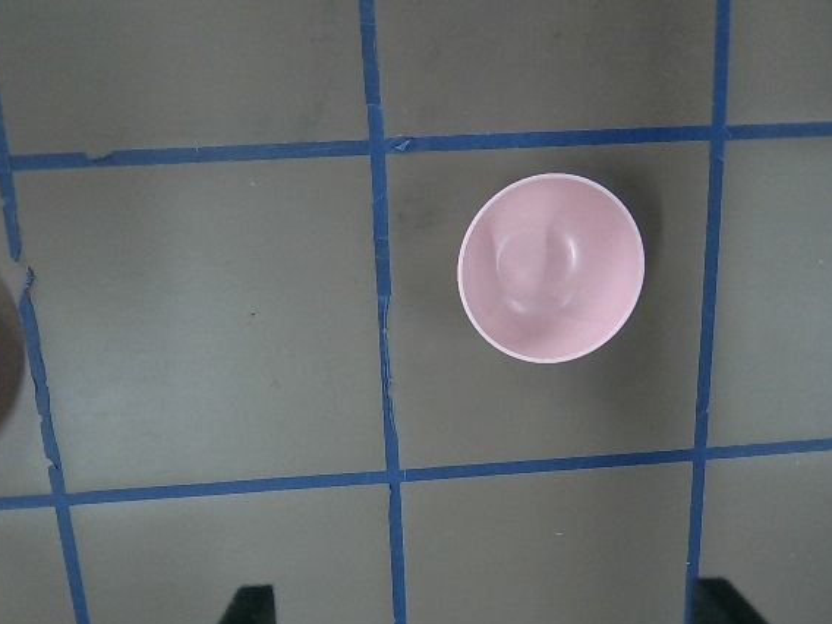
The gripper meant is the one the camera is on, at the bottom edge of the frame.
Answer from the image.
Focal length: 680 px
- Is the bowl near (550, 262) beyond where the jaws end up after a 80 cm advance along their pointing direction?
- No.
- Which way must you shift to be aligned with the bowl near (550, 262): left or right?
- Right!
